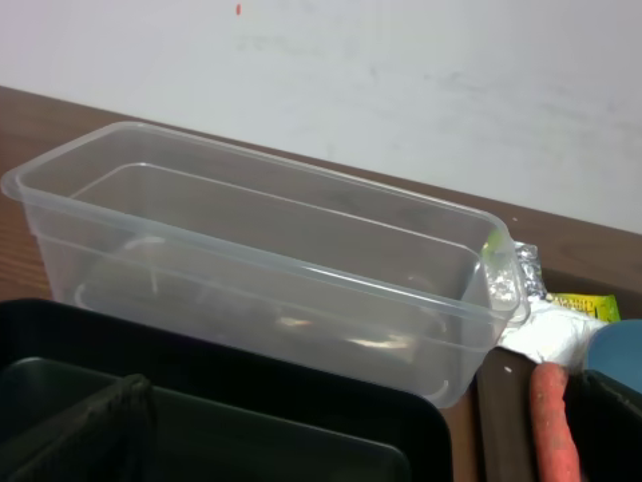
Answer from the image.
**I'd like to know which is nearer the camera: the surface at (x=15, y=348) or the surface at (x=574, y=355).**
The surface at (x=15, y=348)

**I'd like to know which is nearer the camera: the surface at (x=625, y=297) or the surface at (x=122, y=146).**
The surface at (x=122, y=146)

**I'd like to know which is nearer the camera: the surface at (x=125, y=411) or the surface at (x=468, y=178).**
The surface at (x=125, y=411)

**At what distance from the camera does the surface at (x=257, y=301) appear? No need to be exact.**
10 inches

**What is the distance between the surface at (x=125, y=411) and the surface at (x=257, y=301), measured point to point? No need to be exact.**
7 inches

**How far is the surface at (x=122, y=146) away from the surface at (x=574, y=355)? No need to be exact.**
16 inches

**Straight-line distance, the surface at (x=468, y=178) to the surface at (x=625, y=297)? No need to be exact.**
10 inches

